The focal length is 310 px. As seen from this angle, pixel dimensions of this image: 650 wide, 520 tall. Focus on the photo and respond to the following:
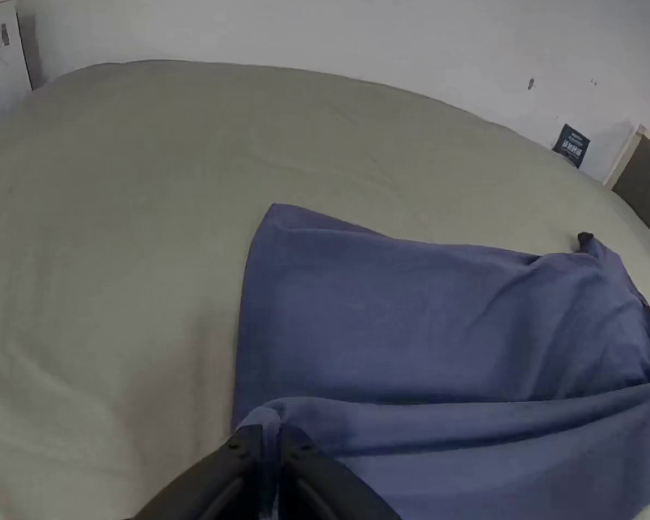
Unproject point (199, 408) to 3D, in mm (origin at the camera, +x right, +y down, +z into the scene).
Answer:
(-65, 78, 140)

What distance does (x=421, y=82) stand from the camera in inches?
32.73

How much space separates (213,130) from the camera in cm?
36.0

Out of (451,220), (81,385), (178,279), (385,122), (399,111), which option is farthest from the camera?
(399,111)

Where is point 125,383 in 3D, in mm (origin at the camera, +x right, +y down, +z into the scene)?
(-110, 67, 138)

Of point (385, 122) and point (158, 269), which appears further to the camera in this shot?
point (385, 122)

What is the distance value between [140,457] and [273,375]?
3.41 inches

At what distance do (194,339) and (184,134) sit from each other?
0.287 m

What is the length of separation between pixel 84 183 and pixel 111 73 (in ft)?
1.938

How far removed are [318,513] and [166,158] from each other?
33.8 cm

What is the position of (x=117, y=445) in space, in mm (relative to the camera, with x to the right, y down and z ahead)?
(-105, 95, 114)

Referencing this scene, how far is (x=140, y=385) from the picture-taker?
0.457ft

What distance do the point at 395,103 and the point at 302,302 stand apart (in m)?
0.616

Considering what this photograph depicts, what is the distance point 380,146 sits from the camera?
1.368 ft

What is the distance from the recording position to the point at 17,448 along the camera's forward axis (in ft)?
0.290

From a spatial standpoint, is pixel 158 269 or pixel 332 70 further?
pixel 332 70

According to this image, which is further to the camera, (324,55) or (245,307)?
(324,55)

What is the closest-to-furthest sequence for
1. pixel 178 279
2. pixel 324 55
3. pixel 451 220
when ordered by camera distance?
pixel 178 279
pixel 451 220
pixel 324 55

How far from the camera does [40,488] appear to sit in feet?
0.266

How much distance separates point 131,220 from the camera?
0.727ft

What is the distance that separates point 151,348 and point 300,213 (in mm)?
155

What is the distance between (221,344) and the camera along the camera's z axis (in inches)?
6.65

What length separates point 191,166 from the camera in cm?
29.1
